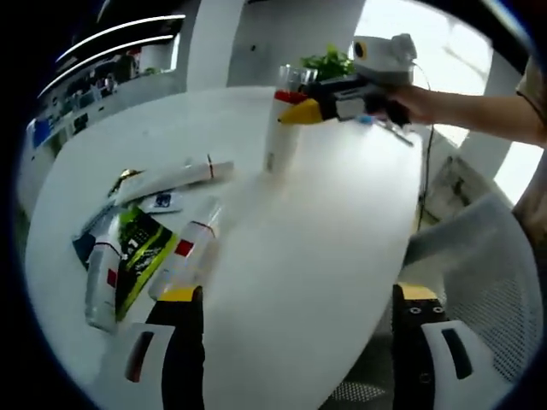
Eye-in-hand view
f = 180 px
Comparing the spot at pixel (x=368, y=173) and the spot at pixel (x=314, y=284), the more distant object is the spot at pixel (x=368, y=173).
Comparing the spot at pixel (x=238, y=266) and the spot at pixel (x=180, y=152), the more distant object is the spot at pixel (x=180, y=152).
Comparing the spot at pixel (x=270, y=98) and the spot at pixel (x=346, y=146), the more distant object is the spot at pixel (x=270, y=98).
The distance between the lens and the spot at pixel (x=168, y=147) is 288mm.
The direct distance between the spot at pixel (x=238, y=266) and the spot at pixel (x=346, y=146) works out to 410mm.
